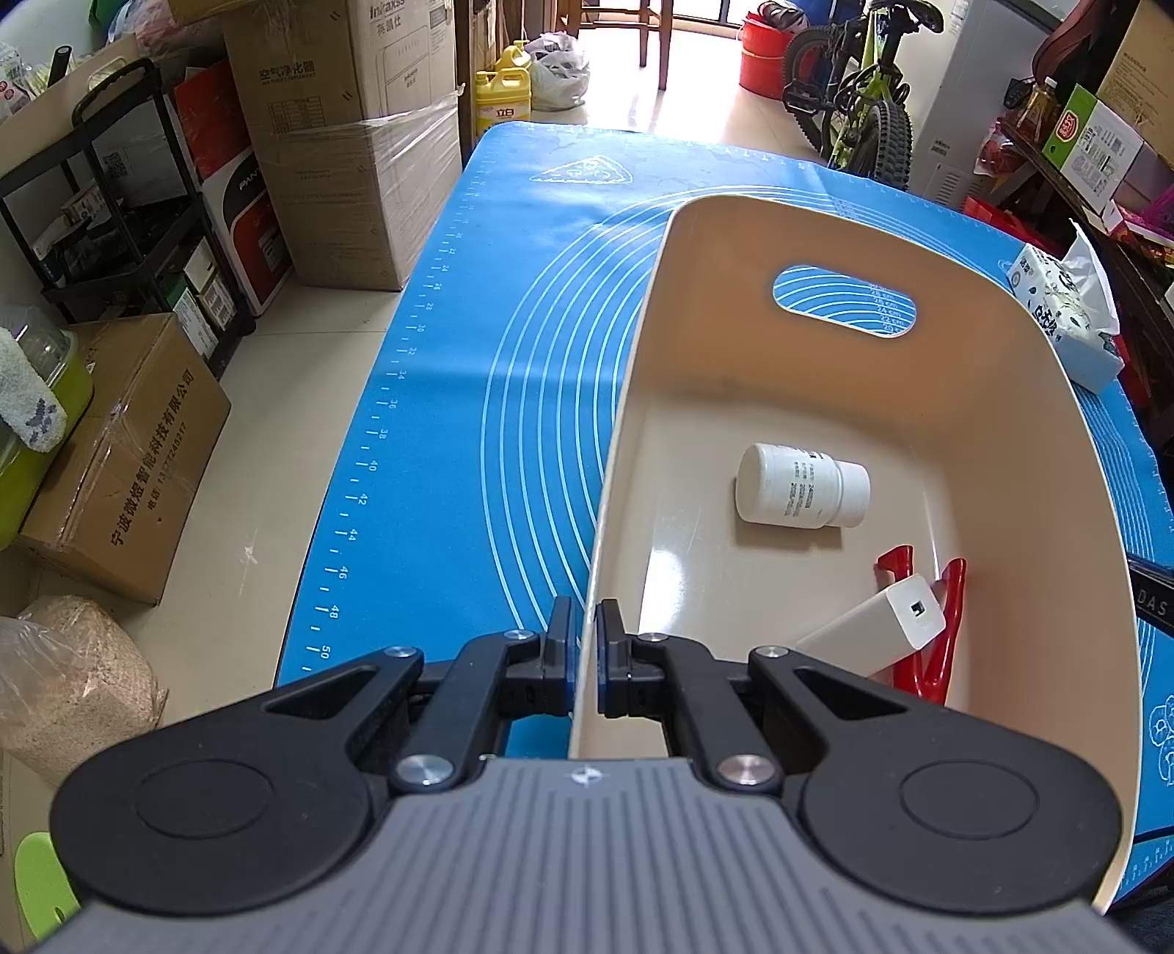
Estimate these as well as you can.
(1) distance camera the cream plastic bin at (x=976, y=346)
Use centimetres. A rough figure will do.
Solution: 23 cm
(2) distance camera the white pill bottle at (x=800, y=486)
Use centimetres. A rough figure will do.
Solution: 24 cm
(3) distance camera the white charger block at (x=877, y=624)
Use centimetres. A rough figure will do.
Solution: 19 cm
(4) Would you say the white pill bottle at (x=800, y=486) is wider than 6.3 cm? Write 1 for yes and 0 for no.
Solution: 0
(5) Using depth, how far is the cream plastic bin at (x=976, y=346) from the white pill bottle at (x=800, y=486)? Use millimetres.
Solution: 134 mm
